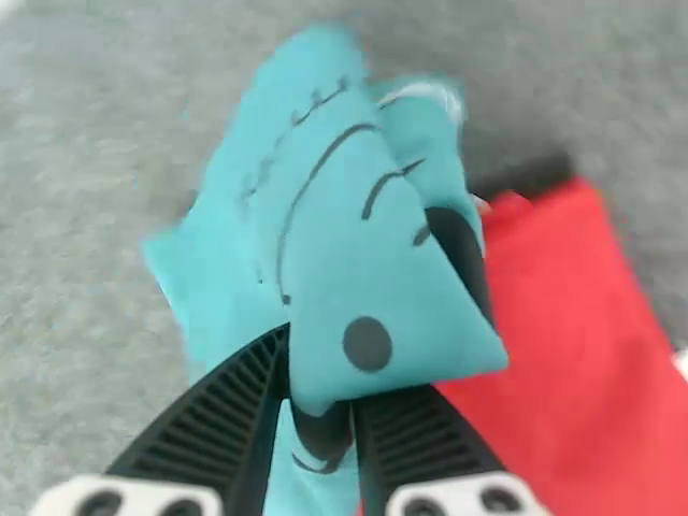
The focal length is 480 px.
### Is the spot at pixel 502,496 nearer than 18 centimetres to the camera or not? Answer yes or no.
yes

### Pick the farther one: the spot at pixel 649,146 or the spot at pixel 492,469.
The spot at pixel 649,146.

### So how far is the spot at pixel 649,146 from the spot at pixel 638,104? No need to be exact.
I'd say 2 centimetres.

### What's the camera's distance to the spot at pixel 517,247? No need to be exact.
Somewhere near 21 centimetres.

